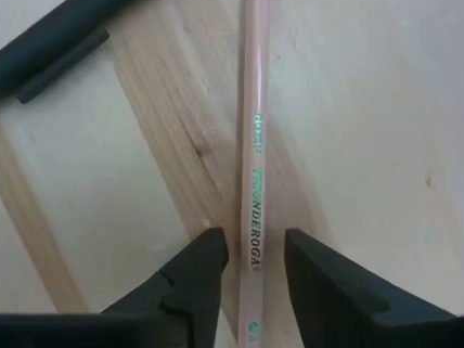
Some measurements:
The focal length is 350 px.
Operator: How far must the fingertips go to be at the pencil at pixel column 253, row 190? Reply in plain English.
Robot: From the end effector fingertips to the pencil at pixel column 253, row 190 it is 1.8 cm.
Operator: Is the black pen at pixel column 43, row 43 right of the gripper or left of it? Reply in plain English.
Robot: The side of the gripper that the black pen at pixel column 43, row 43 is on is the left.
